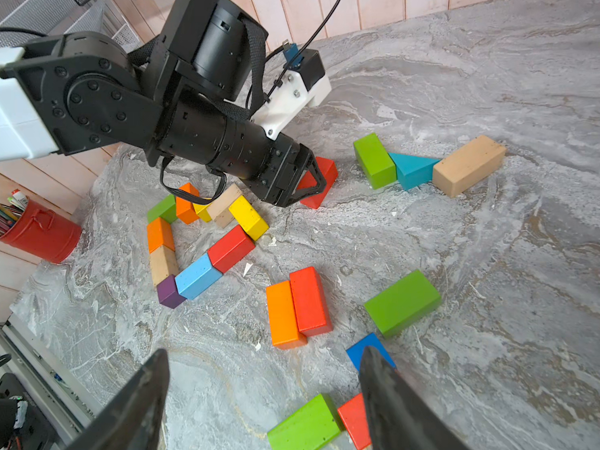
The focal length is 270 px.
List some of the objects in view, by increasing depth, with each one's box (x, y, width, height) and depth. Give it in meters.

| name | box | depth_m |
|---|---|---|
| green block | [365, 270, 76, 68] | 0.246 |
| orange block | [266, 281, 41, 68] | 0.277 |
| natural wooden block | [432, 135, 74, 63] | 0.279 |
| blue block | [390, 153, 50, 37] | 0.303 |
| green block | [354, 133, 43, 56] | 0.322 |
| blue block | [175, 254, 47, 46] | 0.364 |
| purple block | [157, 275, 29, 34] | 0.369 |
| yellow block | [229, 196, 40, 45] | 0.369 |
| natural wooden block | [150, 245, 29, 41] | 0.403 |
| natural wooden block | [206, 183, 36, 45] | 0.409 |
| orange block | [176, 183, 24, 41] | 0.442 |
| orange block | [147, 217, 28, 36] | 0.442 |
| green block | [147, 194, 30, 30] | 0.467 |

